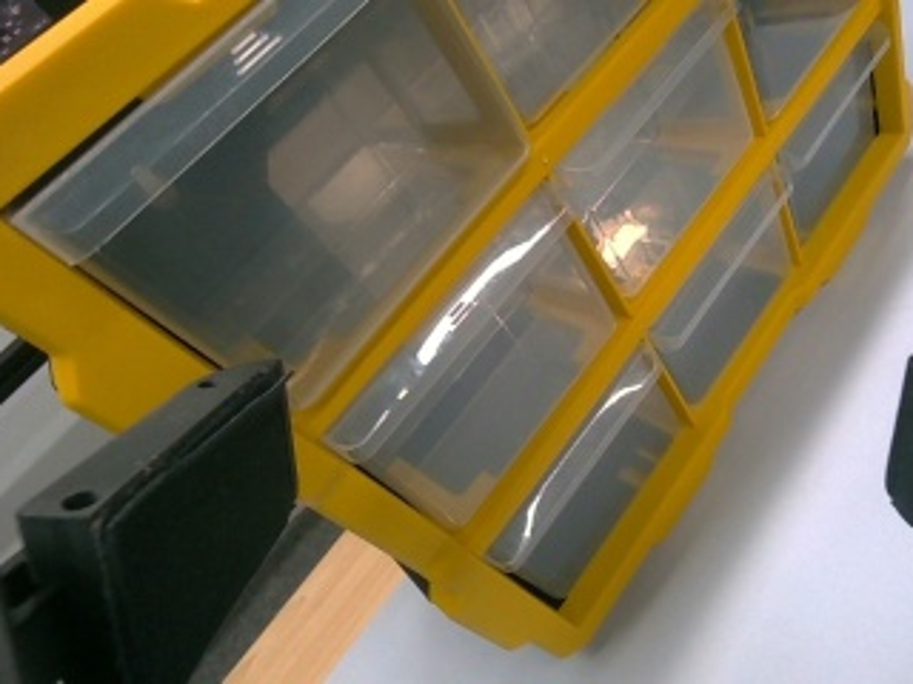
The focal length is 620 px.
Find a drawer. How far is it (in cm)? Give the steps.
Position in the image: (443, 420)
Edges: (388, 486), (580, 267)
Span in the image = sqrt((580 - 388)^2 + (486 - 267)^2) = 291 px
True span ≈ 11.0 cm
Distance from the camera = focal length * true span / span in the image = 620 * 11.0 / 291 = 23.4 cm
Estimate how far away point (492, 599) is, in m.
0.249
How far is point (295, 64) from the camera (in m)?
0.142
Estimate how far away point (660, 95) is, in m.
0.237
